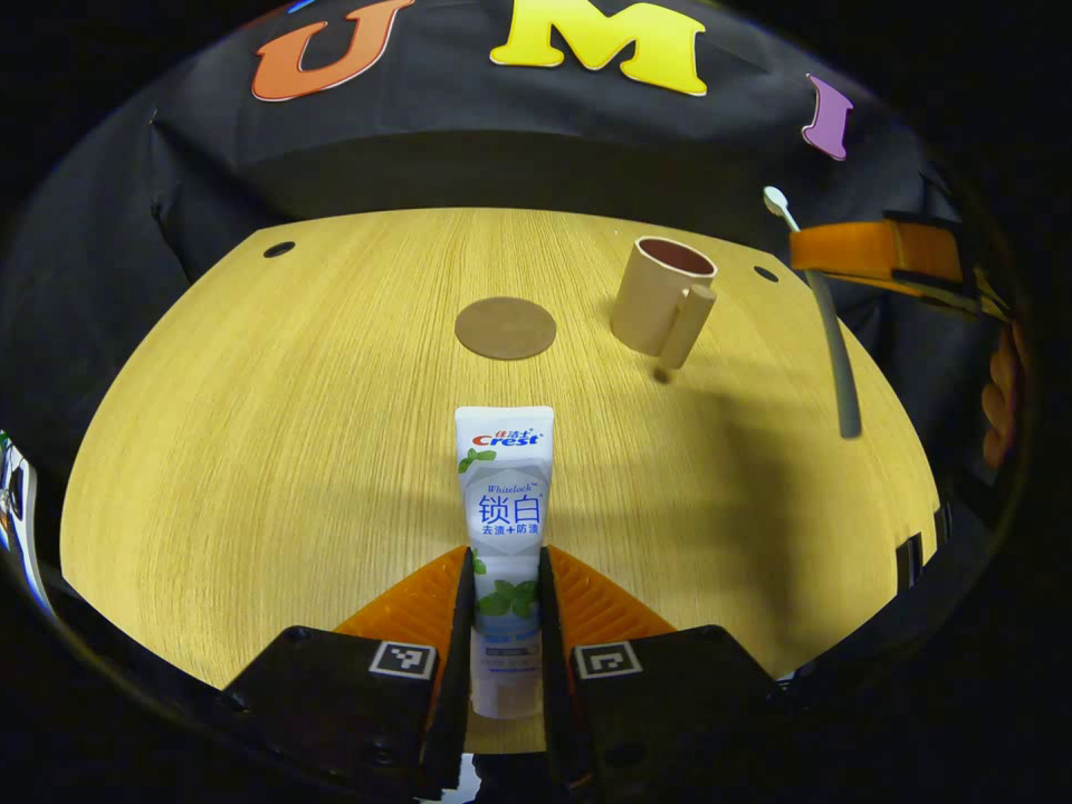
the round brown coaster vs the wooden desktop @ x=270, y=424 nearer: the wooden desktop
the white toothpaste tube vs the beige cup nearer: the white toothpaste tube
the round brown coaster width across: 9 centimeters
